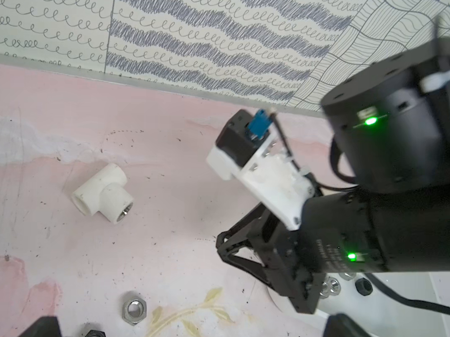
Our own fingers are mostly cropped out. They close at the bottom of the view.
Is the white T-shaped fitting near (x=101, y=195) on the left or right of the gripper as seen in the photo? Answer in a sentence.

With respect to the fingers, the white T-shaped fitting near (x=101, y=195) is located on the left.

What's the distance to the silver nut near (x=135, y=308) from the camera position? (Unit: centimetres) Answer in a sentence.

From the lens, the silver nut near (x=135, y=308) is about 30.1 centimetres away.

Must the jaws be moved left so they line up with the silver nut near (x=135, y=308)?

Yes.

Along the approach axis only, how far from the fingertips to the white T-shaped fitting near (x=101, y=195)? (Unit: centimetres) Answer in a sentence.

The forward distance from the fingertips along the gripper's pointing direction to the white T-shaped fitting near (x=101, y=195) is 22.0 centimetres.

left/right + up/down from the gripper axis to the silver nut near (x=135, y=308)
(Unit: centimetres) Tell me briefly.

Go 6.2 centimetres to the left and 16.9 centimetres down.

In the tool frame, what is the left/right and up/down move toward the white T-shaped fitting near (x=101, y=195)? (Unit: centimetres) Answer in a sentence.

The gripper should go 10.7 centimetres to the left and 8.2 centimetres down.

